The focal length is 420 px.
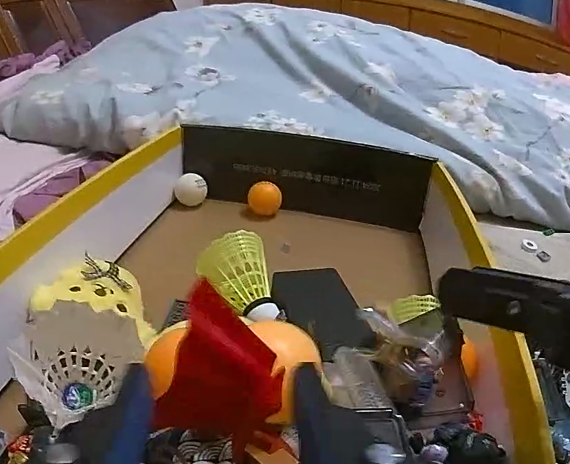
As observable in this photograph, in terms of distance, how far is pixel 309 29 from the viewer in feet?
2.611

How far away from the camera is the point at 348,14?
82.17 inches

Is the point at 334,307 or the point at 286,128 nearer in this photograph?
the point at 334,307

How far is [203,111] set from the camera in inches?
23.75

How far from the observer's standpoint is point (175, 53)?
2.491ft

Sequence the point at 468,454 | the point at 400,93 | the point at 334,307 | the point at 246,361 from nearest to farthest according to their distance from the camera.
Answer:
the point at 246,361, the point at 468,454, the point at 334,307, the point at 400,93

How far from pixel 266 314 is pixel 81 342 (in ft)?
0.493

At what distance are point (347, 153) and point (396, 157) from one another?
0.188ft

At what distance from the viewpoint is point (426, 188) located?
47.1 cm

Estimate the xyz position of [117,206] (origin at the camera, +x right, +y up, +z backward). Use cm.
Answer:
(-15.7, 2.6, -37.6)

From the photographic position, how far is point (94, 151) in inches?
23.88

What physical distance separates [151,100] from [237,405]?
0.595m

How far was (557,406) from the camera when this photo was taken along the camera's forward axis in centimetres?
23.3

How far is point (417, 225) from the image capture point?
1.609ft

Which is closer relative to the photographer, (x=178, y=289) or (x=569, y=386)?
(x=569, y=386)

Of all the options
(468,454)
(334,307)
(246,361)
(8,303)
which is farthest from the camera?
(334,307)

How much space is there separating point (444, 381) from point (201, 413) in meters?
0.145

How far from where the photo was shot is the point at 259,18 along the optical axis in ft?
2.716

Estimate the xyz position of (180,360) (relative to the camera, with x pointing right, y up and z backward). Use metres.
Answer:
(-0.028, -0.035, -0.108)

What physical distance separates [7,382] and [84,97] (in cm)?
50.0

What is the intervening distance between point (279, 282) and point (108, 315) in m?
0.184

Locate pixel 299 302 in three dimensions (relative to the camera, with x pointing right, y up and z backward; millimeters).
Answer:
(12, -55, -329)

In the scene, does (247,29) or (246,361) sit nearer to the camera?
(246,361)
